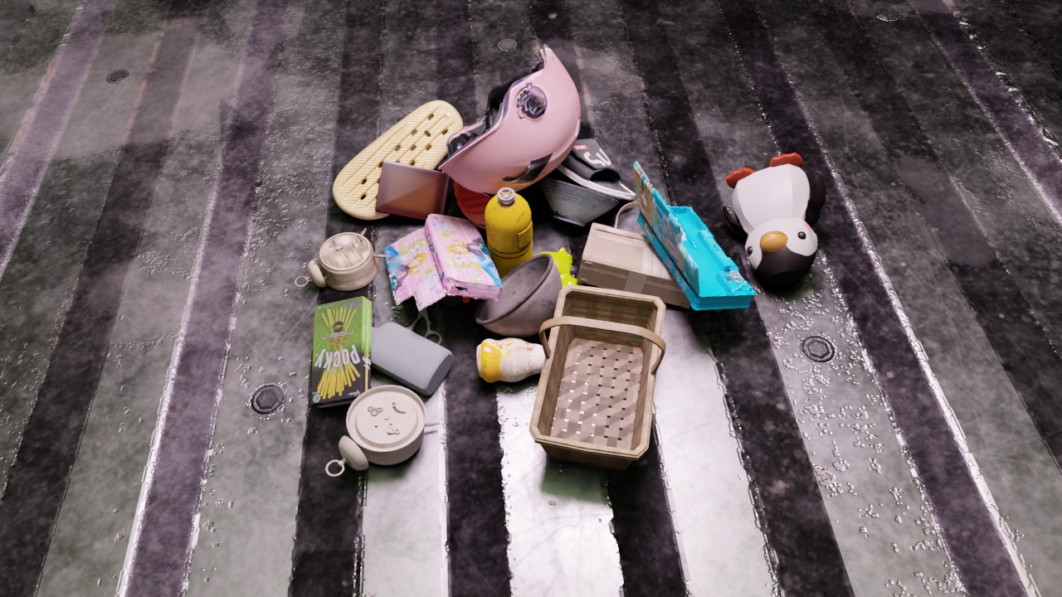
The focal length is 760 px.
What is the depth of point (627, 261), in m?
1.172
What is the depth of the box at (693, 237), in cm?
110.6
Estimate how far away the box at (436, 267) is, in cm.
115.1
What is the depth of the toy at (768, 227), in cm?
118.5
